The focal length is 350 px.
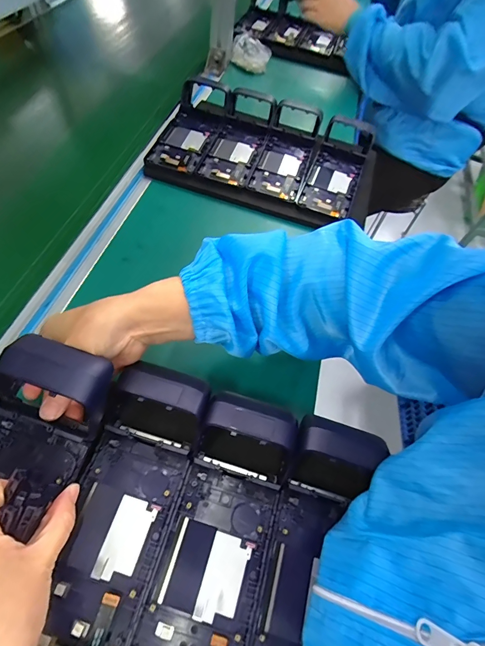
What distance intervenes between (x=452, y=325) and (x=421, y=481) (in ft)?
0.346

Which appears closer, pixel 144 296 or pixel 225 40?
pixel 144 296

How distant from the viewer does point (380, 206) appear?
1.172m

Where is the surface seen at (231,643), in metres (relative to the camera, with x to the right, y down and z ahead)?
(-0.008, 0.227, 0.249)

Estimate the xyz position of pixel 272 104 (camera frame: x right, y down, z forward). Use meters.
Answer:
(0.051, -0.376, 0.604)

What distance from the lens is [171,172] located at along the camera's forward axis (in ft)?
1.761

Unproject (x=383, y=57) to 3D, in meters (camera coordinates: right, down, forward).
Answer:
(0.289, -0.543, 0.719)

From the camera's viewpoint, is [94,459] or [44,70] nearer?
[94,459]

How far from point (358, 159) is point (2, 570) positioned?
26.13 inches

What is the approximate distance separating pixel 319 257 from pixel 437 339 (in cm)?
10.6

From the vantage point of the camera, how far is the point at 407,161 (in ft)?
3.191

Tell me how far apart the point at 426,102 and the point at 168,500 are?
0.926m

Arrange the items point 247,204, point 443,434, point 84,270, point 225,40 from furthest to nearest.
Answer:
point 225,40, point 247,204, point 84,270, point 443,434

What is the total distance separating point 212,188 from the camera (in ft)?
1.746

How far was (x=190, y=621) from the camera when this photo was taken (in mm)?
255

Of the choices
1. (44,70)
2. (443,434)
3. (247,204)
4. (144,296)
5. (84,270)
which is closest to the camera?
(443,434)

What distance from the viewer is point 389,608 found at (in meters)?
0.193

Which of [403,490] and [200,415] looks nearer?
[403,490]

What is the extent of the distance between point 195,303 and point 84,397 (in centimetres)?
10.6

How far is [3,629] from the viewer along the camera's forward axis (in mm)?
186

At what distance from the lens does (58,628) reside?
0.240 metres

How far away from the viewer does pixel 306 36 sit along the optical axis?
866 mm

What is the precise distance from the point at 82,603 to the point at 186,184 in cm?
50.0
